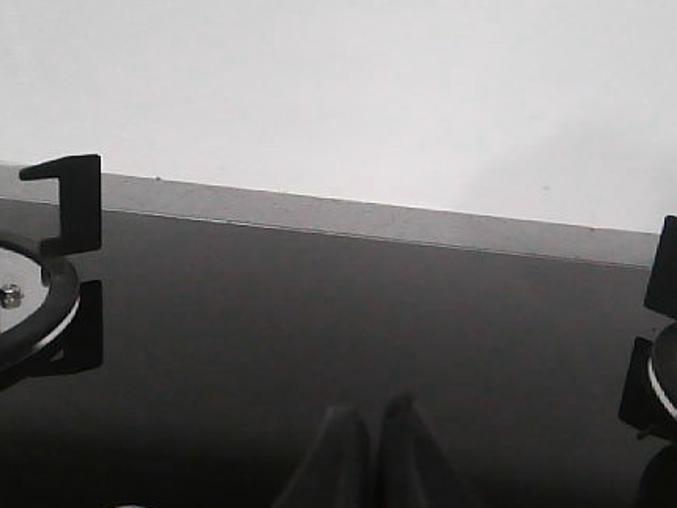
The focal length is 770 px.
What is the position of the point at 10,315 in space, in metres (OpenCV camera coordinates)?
(-0.147, 0.027, 0.360)

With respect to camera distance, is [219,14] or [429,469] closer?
[429,469]

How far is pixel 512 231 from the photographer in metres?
0.544

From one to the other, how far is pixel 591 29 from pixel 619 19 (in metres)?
0.020

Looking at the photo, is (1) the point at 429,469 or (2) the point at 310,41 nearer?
(1) the point at 429,469

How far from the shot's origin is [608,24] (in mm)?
524

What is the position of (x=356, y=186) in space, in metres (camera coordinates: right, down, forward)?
(0.014, -0.051, 0.578)

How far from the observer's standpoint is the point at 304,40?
1.778ft

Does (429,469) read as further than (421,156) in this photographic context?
No

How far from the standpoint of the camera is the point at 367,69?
1.792 feet

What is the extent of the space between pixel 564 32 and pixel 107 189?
13.27 inches

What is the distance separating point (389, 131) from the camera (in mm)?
561

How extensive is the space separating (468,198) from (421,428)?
1.586ft

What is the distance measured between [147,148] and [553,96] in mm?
297

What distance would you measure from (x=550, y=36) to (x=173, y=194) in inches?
11.29

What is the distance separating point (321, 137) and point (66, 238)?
0.211 metres

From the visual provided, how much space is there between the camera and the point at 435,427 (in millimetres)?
311

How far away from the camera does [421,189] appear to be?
22.65 inches

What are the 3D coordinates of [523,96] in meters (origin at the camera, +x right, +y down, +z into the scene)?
(0.131, -0.112, 0.545)

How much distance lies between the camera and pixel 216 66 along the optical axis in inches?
21.79

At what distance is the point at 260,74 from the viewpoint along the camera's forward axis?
0.553 meters
